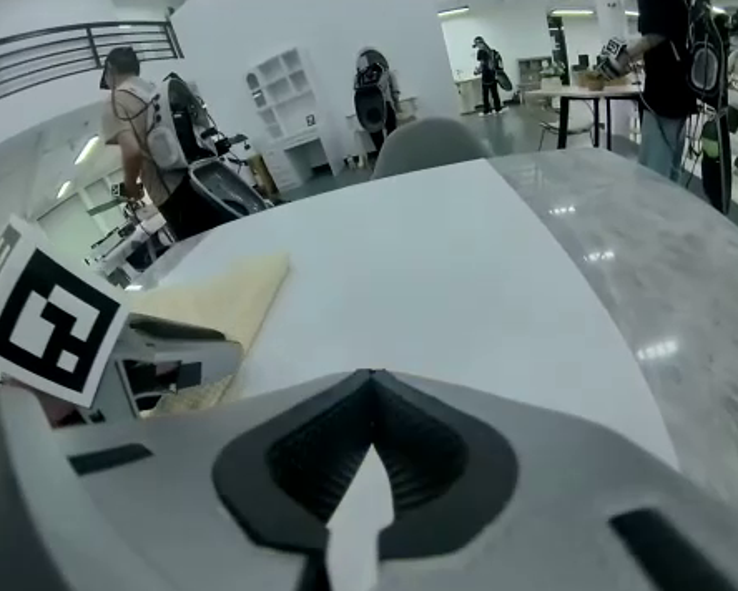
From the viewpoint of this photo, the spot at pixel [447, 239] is 28.1 centimeters away.
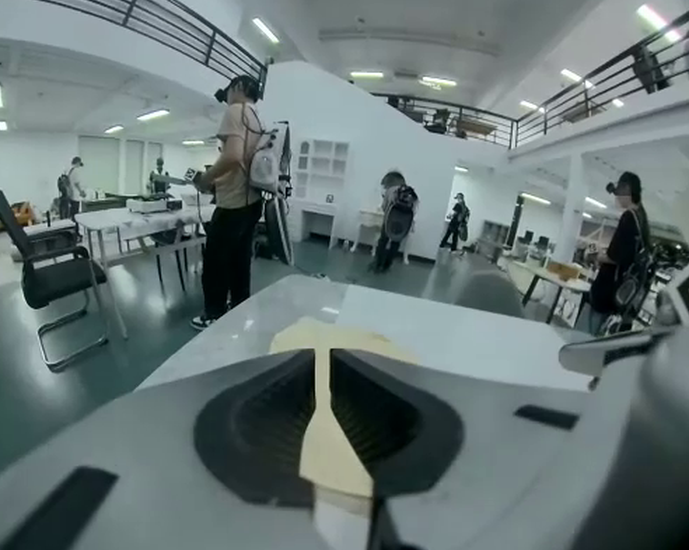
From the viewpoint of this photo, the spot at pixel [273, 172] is 102.6 centimeters away.
